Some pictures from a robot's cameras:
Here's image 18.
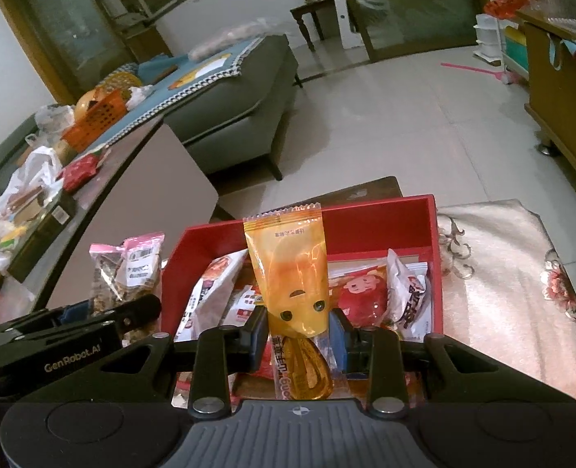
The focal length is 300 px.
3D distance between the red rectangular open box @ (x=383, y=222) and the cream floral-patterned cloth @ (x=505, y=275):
13.0 centimetres.
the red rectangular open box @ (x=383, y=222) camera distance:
27.3 centimetres.
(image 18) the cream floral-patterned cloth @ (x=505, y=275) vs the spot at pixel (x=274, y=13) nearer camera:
The cream floral-patterned cloth @ (x=505, y=275).
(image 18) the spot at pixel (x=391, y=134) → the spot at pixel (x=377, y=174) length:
20.8 centimetres.
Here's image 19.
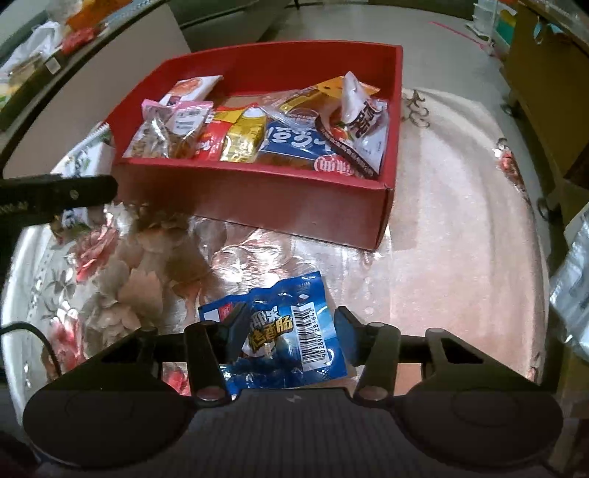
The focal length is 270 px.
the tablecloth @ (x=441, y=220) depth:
18.5 centimetres.
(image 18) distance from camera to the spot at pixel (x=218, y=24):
246.6 centimetres.
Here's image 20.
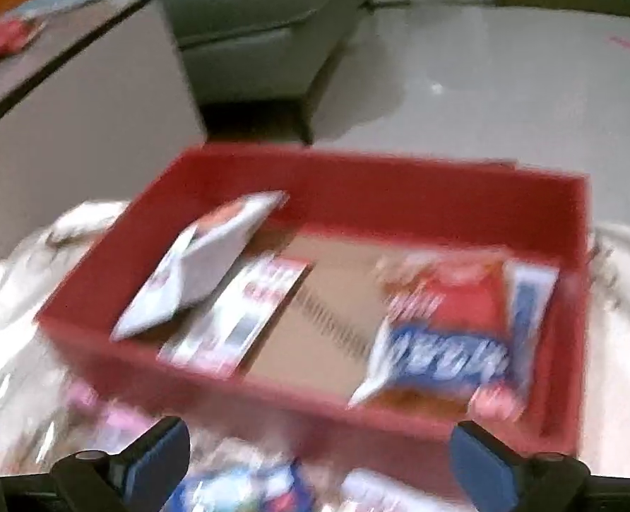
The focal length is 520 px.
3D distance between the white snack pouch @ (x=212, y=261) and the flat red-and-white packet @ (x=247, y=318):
4.4 centimetres.
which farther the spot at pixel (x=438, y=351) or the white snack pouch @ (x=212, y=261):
The white snack pouch @ (x=212, y=261).
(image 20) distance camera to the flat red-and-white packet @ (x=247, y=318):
32.6 centimetres.
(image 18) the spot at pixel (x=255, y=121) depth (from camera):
82.9 centimetres.
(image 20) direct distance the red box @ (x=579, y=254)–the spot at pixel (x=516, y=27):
142.8 centimetres.
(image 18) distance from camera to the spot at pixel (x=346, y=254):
31.9 centimetres.
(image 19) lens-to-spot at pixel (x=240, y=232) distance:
20.8 centimetres.
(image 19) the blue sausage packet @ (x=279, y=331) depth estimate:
13.6 centimetres.
